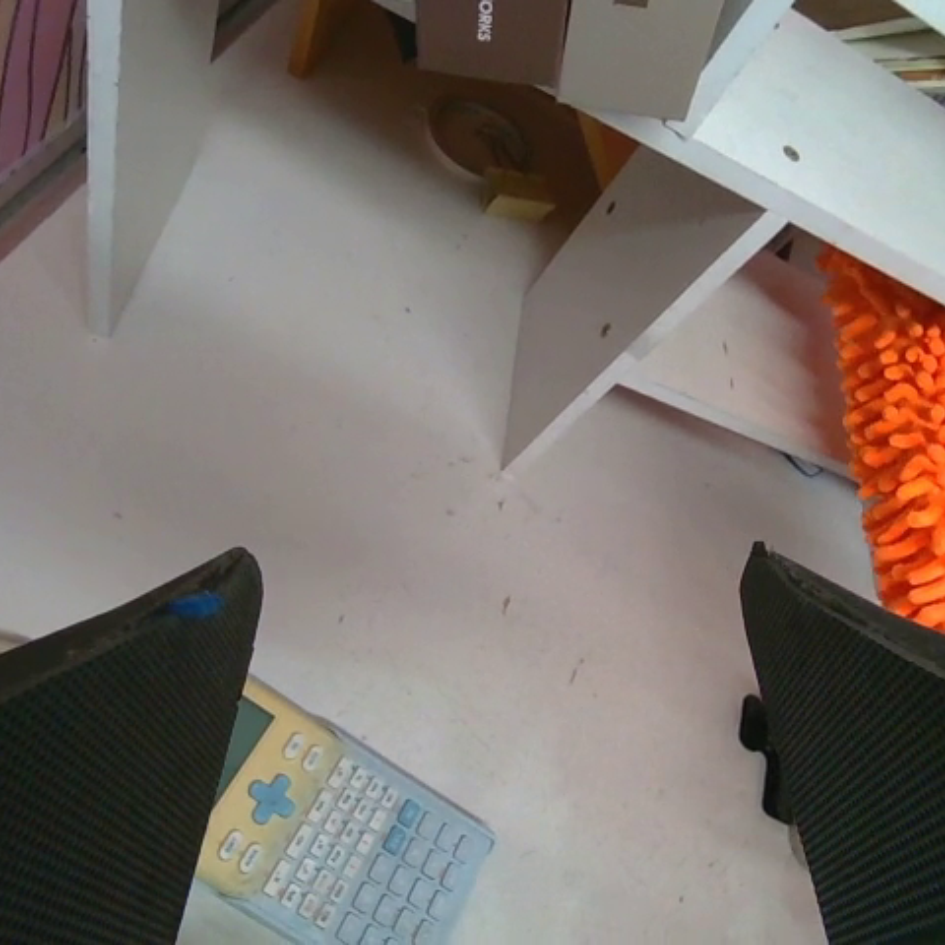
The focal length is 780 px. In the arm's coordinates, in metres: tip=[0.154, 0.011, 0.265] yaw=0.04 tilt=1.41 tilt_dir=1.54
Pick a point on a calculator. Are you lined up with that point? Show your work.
Calculator: at (325, 845)
Where the gripper would land if lowered straight down: (264, 759)
Gap right in the image ~ 0.032 m
Gap up in the image ~ -0.033 m
Image right, in the arm's axes = (cos(yaw), sin(yaw)) = (cos(0.04), sin(0.04)) = (0.999, 0.040)
Image up, in the arm's axes = (-sin(yaw), cos(yaw)) = (-0.040, 0.999)
Move = gap right * image right + gap up * image up = 0.032 * (0.999, 0.040) + (-0.033) * (-0.040, 0.999) = (0.033, -0.032) m
New position = tip + move = (0.154, 0.011) + (0.033, -0.032) = (0.187, -0.021) m
Distance to move = sqrt(0.033**2 + (-0.032)**2) = 0.046 m
Lined up (within 0.02 m)? 0.046 >= 0.02, so no
